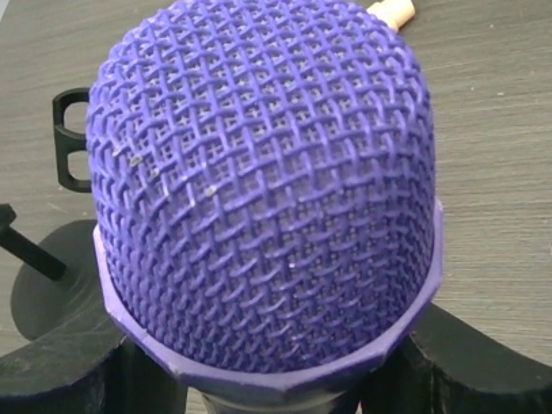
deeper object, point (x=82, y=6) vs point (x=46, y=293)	point (x=82, y=6)
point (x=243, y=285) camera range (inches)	2.9
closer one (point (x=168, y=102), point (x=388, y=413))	point (x=168, y=102)
